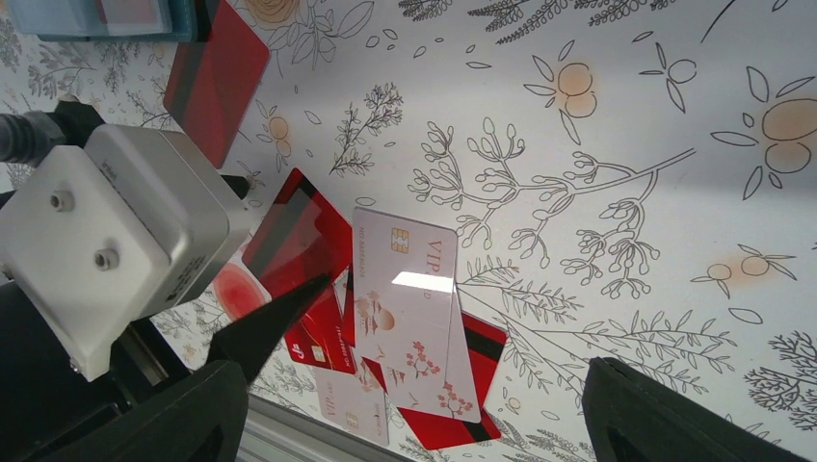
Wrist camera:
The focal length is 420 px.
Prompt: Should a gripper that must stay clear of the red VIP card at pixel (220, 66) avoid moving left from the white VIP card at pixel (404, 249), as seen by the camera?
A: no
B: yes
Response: B

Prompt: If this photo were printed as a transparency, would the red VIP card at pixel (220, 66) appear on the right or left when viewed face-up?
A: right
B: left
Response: B

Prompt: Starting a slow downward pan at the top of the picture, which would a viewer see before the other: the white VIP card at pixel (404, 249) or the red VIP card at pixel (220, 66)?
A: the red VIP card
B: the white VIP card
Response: A

